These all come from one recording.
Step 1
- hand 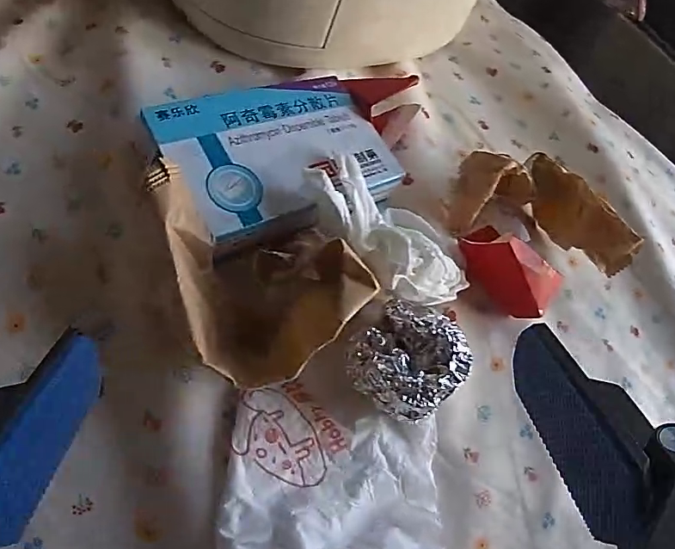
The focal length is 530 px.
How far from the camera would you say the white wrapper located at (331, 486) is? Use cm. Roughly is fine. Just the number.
17
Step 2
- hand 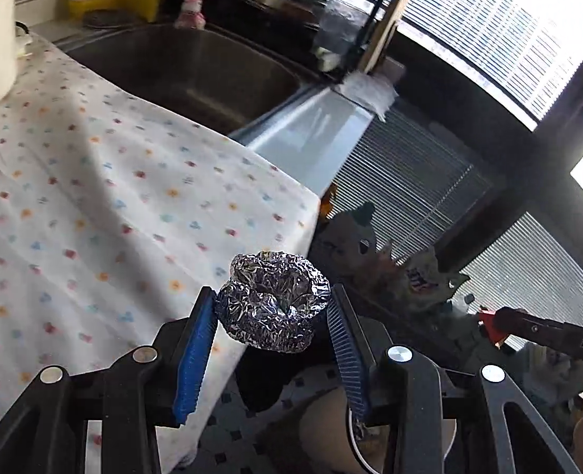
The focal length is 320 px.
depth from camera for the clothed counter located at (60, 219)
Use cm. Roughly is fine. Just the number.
19
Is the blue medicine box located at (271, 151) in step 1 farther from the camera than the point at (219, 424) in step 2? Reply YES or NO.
NO.
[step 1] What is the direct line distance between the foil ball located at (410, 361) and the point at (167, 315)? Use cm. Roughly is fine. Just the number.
9
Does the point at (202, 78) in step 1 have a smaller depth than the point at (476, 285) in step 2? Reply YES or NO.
YES.
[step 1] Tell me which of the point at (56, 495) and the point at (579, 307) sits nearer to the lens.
point at (56, 495)
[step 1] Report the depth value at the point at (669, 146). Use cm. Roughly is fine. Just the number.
57
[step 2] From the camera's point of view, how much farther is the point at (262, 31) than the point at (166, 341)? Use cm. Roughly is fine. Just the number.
43
